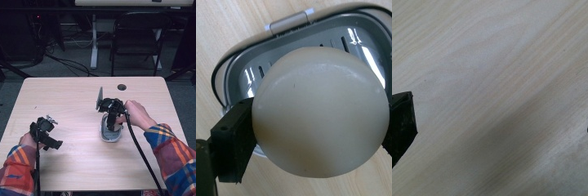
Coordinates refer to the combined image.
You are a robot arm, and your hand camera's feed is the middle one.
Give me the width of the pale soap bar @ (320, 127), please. 6.0 centimeters
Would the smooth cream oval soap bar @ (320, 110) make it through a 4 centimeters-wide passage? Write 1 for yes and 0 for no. 0
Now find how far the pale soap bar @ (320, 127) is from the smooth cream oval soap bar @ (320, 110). 0.7 centimeters
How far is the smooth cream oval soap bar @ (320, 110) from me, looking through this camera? 7.3 centimeters
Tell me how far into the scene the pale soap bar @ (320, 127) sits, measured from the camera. 7.5 centimeters
